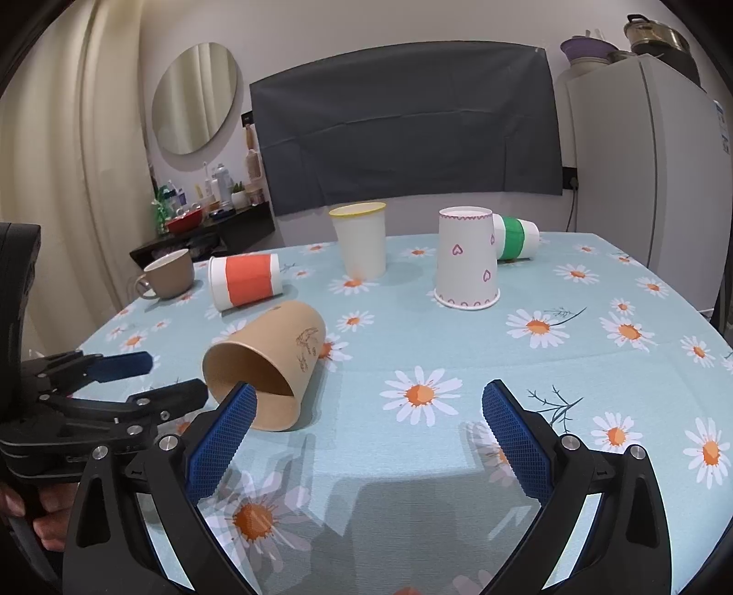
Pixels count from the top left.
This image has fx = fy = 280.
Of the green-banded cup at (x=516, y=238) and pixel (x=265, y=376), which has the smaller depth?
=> Out of the green-banded cup at (x=516, y=238) and pixel (x=265, y=376), closest to the camera is pixel (x=265, y=376).
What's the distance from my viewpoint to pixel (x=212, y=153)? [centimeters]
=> Pixel (x=212, y=153) has a depth from the camera of 98.7 cm.
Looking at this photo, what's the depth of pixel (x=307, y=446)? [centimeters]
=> Seen from the camera, pixel (x=307, y=446) lies at a depth of 15.7 cm.
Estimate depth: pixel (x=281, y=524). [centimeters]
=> Measured from the camera, pixel (x=281, y=524) is 11.0 cm away.
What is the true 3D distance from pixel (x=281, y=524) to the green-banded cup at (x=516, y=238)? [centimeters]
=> The actual distance between pixel (x=281, y=524) and the green-banded cup at (x=516, y=238) is close to 38.1 cm.
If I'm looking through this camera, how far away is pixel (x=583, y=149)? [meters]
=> The distance from the camera to pixel (x=583, y=149) is 0.661 m.
